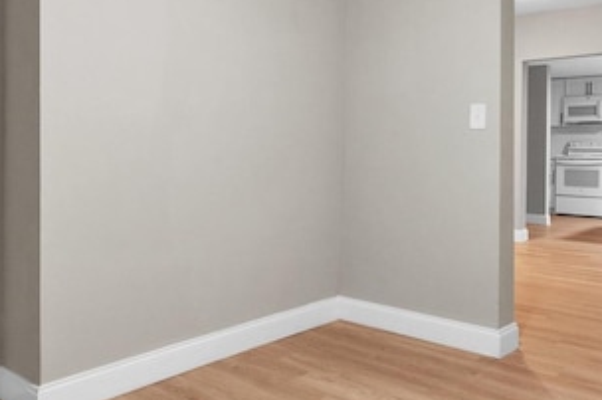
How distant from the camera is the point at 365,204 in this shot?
3.91 meters

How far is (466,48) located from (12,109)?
231cm

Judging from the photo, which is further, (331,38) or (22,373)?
(331,38)

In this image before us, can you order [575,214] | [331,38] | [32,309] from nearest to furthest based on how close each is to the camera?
[32,309]
[331,38]
[575,214]

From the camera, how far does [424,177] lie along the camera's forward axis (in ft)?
11.8

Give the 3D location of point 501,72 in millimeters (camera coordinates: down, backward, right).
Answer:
(-689, -3248, 1079)

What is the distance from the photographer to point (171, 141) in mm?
3011

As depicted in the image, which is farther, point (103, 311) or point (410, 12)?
point (410, 12)

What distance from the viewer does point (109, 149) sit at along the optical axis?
2.76m

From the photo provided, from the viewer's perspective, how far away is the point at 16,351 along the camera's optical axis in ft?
8.91

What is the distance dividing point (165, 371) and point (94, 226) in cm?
80

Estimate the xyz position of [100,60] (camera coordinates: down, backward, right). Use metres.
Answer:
(-0.61, -2.69, -0.87)

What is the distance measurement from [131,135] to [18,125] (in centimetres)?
46

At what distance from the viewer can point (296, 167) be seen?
3699 mm

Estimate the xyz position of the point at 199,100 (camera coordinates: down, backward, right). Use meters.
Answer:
(-0.51, -3.12, -0.51)

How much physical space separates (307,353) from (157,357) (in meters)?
0.82

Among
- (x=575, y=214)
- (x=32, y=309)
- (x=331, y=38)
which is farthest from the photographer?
(x=575, y=214)

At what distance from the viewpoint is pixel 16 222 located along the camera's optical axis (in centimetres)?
268

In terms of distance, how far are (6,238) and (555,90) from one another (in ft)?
31.3

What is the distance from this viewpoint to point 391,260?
3.79m

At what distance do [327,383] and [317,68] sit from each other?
1.86 m

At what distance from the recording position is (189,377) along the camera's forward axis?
3.05 m

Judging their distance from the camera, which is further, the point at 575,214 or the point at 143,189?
the point at 575,214
